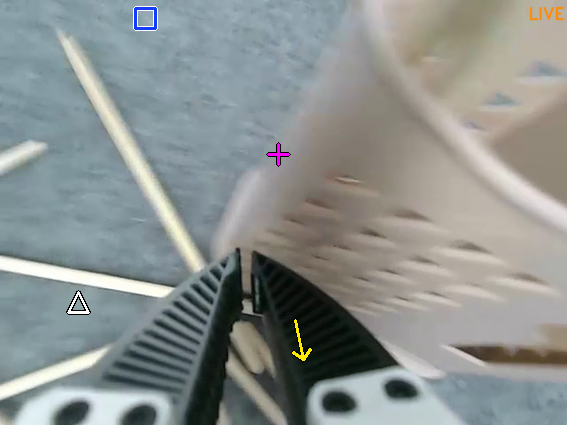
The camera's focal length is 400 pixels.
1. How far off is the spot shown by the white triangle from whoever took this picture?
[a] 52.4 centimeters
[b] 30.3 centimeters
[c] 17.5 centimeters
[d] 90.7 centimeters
c
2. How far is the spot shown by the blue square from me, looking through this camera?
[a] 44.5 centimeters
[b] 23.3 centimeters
b
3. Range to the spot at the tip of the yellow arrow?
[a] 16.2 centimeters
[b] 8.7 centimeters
b
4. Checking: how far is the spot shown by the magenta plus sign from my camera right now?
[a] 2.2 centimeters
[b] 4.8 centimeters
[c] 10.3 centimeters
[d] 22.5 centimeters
d
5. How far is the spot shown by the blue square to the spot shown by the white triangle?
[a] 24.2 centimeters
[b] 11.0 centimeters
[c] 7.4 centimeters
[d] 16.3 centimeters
d
